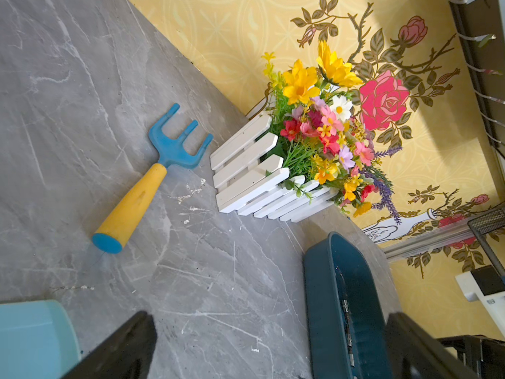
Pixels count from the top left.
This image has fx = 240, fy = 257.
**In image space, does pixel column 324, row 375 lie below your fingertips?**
yes

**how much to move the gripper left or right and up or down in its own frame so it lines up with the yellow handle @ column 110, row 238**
left: 129 mm, then down: 38 mm

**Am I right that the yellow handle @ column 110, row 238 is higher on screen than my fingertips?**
yes

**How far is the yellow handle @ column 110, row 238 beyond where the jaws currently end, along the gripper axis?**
100 mm

